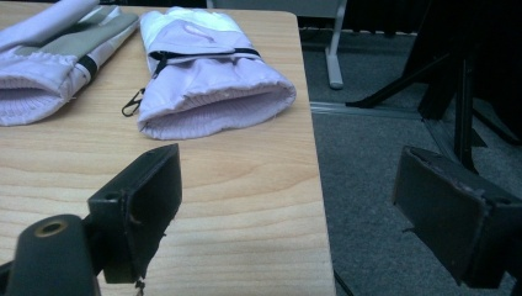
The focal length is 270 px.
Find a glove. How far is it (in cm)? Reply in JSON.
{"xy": [214, 89], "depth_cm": 18.1}
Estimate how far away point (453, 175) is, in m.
0.070
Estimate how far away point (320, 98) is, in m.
1.363
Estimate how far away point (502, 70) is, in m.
1.078
